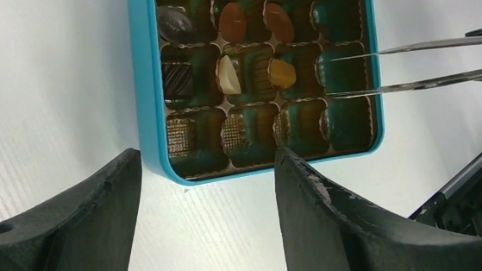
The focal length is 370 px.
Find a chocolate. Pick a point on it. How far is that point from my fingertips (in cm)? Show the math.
Where the fingertips would meet: pixel (207, 155), depth ≈ 14.9 cm
Chocolate: pixel (232, 19), depth ≈ 27.9 cm
Ahead = object depth - fingertip depth = 27.9 - 14.9 = 13.0 cm
Right of the fingertips ≈ 1.7 cm
Down from the fingertips ≈ -8.6 cm
Straight-line distance = √(ahead² + right² + down²) = √(13.0² + 1.7² + (-8.6)²) = 15.7 cm
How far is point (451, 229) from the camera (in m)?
0.399
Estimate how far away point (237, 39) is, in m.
0.280
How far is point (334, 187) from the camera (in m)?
0.102
